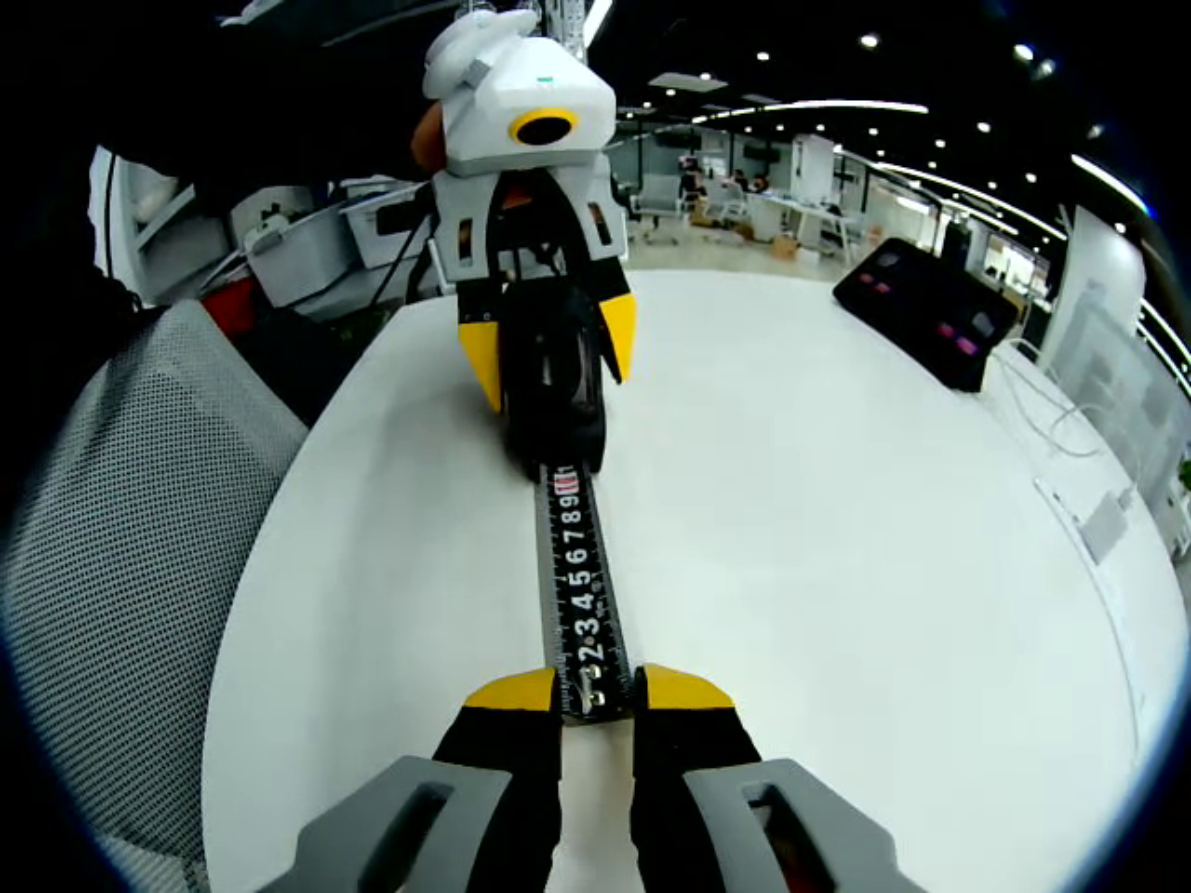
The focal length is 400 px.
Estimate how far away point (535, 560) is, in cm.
16.2
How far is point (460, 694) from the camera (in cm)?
12.0
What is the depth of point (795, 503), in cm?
17.8
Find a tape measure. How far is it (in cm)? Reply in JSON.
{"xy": [581, 622], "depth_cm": 12.9}
